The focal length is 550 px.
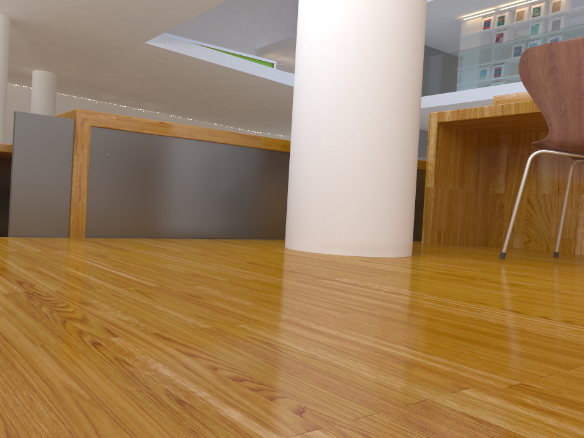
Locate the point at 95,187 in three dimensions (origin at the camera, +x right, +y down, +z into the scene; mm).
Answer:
(-641, -103, 1799)

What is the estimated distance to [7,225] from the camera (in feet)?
12.8

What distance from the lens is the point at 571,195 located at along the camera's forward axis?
2.44m

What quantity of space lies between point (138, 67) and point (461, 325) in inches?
391

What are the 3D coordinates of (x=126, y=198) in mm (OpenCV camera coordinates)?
(-560, -68, 1866)

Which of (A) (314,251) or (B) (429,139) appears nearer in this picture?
(A) (314,251)

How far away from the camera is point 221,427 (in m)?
0.34

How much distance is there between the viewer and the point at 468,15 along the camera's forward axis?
10889 mm

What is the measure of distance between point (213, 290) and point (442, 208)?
6.08ft

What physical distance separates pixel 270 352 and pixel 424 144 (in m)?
13.3

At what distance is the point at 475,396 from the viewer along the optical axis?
43 cm

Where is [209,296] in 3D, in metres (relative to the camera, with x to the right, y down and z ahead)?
(-0.12, 0.11, 0.81)

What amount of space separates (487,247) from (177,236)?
141 centimetres

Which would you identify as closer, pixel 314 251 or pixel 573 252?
pixel 314 251

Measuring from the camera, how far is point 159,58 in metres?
9.20

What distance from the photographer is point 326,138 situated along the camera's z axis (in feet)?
5.50

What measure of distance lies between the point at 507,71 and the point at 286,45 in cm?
630

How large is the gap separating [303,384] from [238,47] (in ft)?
49.6

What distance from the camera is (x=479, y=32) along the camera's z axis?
1082cm

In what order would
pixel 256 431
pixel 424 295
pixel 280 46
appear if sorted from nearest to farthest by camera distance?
pixel 256 431 → pixel 424 295 → pixel 280 46

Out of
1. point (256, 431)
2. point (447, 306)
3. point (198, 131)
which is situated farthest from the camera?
point (198, 131)

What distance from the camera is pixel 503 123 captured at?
2.39 m

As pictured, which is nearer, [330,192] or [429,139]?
[330,192]
